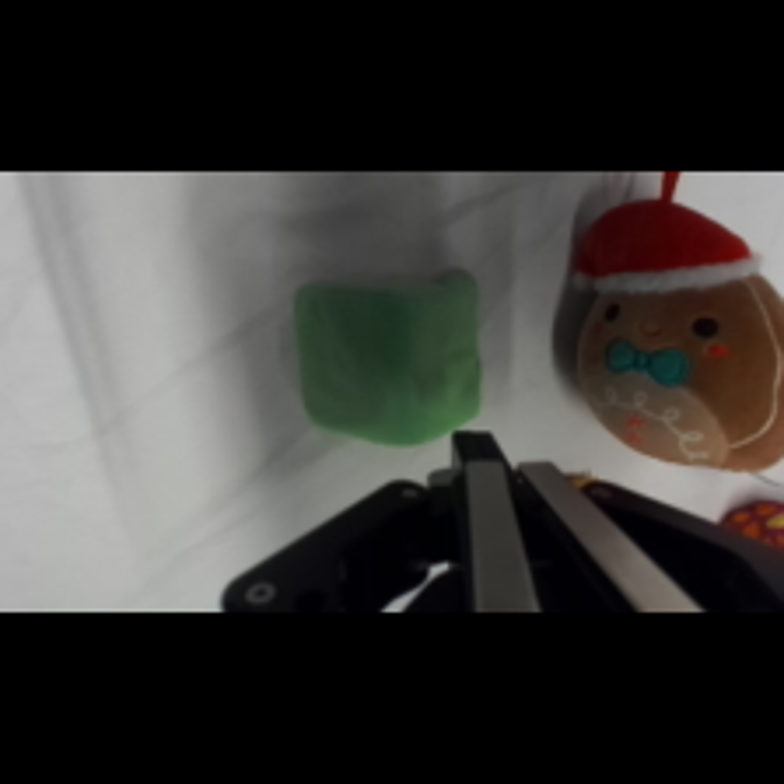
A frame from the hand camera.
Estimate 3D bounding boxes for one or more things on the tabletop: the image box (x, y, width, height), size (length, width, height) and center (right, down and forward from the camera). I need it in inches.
- green cloth: [298, 273, 185, 171]; [3.9, 3.2, 1.6]; [0.0, -0.7, 9.0] in

